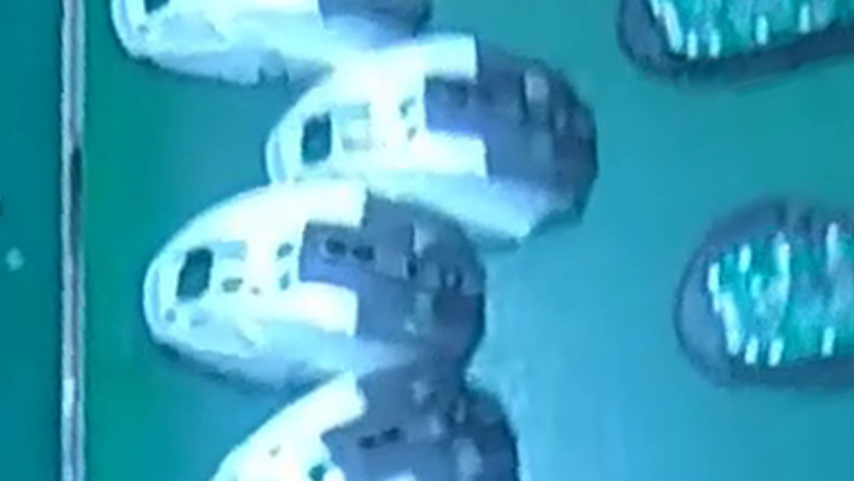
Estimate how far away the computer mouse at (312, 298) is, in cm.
60.1
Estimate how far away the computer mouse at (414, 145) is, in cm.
61.2
